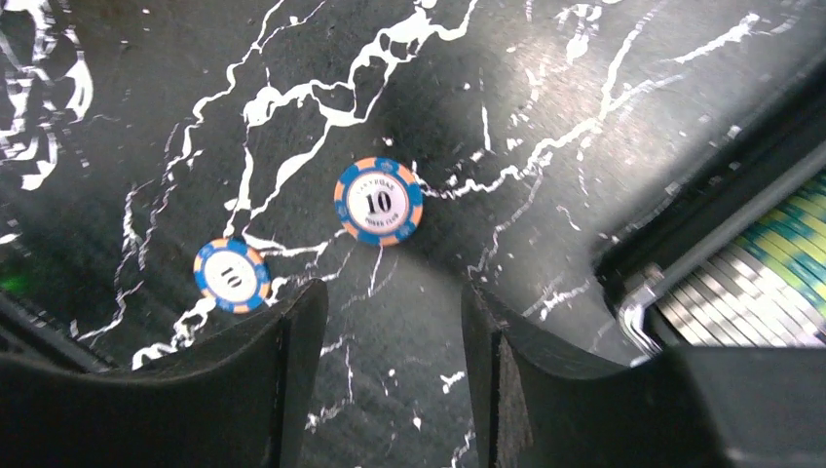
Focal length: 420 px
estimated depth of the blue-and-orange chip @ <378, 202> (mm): 189
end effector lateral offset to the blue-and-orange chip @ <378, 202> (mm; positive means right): -7
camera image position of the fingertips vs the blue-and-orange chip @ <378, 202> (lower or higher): lower
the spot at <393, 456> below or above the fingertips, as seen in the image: below
